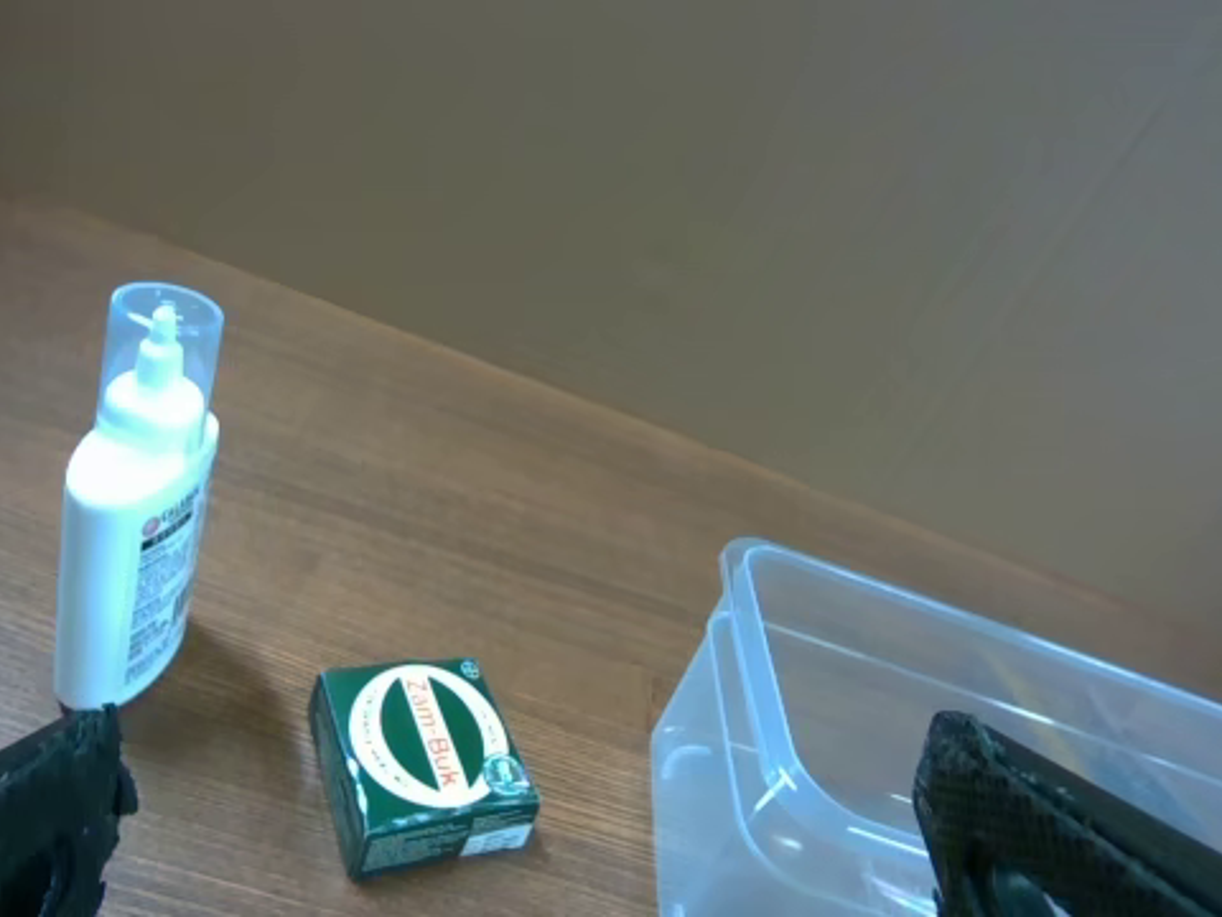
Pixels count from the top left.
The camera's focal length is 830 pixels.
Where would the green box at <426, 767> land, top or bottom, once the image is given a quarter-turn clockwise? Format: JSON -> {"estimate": "top"}
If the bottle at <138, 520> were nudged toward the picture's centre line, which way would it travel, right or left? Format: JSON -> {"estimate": "right"}
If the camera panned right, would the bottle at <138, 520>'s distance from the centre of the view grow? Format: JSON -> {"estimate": "yes"}
